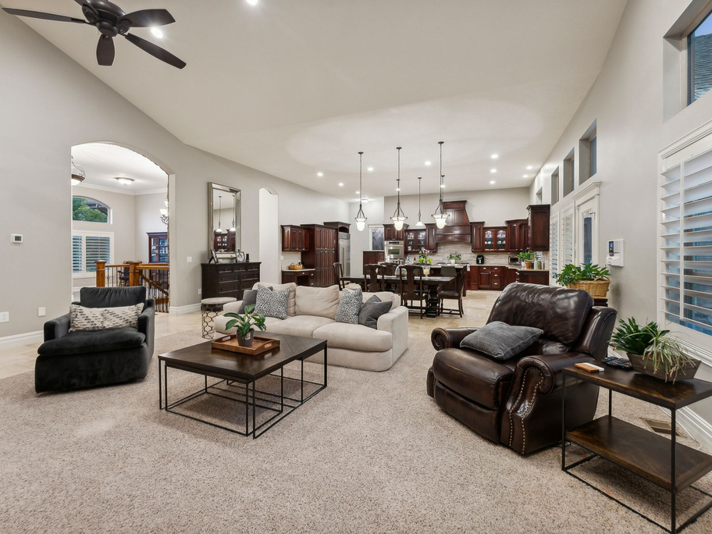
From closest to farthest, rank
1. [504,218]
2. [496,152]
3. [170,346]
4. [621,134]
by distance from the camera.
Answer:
[621,134]
[170,346]
[496,152]
[504,218]

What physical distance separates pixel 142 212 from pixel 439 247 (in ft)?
32.5

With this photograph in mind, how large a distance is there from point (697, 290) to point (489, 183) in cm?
890

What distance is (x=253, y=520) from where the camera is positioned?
1576mm

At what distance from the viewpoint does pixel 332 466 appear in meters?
1.99

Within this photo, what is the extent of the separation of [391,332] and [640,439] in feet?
6.90

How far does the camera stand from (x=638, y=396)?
5.35 feet

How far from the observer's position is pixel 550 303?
2670 millimetres

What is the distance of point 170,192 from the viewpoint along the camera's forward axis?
6816 millimetres

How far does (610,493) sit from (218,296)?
22.4ft

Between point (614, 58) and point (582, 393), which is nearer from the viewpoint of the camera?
point (582, 393)

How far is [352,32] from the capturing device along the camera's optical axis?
3957 mm

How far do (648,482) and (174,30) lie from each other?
5882mm

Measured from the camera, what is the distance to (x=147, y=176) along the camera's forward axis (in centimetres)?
960

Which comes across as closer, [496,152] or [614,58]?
[614,58]

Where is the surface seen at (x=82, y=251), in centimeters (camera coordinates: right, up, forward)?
(-795, 44, 1011)

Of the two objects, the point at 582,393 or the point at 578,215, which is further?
the point at 578,215

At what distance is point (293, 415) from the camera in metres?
2.61

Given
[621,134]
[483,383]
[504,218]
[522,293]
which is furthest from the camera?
[504,218]

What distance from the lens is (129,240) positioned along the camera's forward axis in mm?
11287

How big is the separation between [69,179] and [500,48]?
19.7ft

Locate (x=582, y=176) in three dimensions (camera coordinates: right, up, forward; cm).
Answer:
(339, 136, 532)

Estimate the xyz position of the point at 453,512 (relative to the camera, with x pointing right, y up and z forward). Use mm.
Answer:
(454, -1142, 1645)
